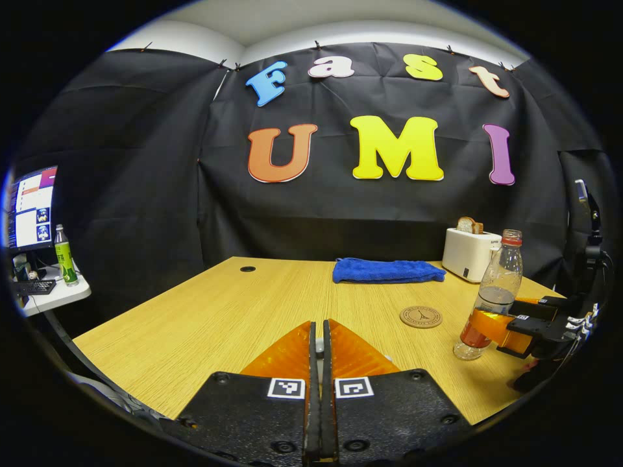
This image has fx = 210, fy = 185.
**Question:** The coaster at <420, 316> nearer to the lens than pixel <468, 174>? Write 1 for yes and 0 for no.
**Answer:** 1

